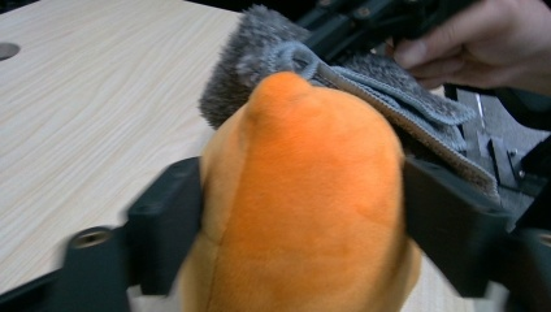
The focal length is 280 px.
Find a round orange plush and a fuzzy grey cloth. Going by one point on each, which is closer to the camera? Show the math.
Round orange plush: at (304, 247), depth ~ 7.2 cm
Fuzzy grey cloth: at (264, 51), depth ~ 12.9 cm
Compare the depths: 7.2 < 12.9
Answer: round orange plush
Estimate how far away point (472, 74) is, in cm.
20.2
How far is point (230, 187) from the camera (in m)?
0.081
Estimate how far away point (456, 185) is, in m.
0.073
